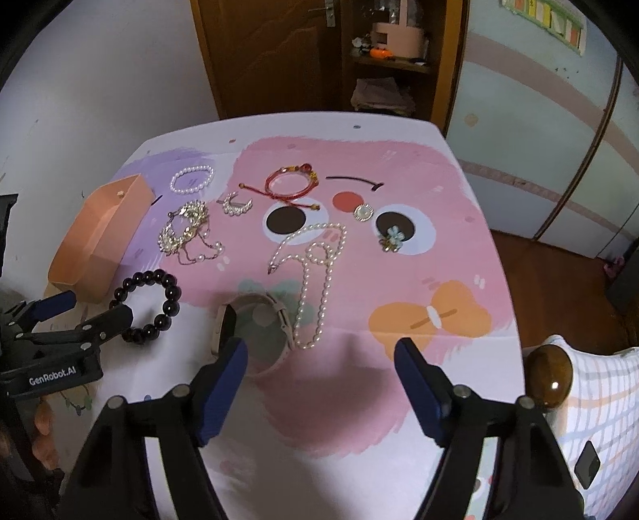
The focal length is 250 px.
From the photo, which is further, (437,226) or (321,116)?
(321,116)

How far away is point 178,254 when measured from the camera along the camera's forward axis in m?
0.237

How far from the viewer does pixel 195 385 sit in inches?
2.86

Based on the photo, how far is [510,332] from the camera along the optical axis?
17.0cm

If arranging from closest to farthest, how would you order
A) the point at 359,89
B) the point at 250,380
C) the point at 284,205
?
the point at 250,380 < the point at 284,205 < the point at 359,89

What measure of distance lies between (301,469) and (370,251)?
0.630 ft

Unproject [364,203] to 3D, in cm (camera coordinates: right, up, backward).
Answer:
(4.9, 6.3, -26.4)

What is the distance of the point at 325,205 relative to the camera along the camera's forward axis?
10.39 inches

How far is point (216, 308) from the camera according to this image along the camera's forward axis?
200 mm

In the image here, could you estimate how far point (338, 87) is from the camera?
3.997 feet

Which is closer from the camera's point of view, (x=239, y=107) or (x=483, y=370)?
(x=483, y=370)

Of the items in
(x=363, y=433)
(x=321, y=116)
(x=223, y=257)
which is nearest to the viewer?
(x=363, y=433)

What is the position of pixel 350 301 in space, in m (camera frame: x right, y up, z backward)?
(0.025, -0.034, -0.199)

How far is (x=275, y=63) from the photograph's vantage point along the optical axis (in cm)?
111.4

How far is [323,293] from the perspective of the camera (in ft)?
0.669

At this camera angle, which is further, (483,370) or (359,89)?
(359,89)

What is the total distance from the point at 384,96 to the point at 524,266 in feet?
3.582

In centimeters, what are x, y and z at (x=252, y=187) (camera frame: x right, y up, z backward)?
(-8.1, 8.8, -28.4)

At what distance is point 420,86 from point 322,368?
3.620 feet

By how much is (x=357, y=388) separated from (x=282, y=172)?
0.258m

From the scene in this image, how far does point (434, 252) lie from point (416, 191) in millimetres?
93

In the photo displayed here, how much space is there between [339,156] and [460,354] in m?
0.281

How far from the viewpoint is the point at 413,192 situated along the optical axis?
27.4 cm
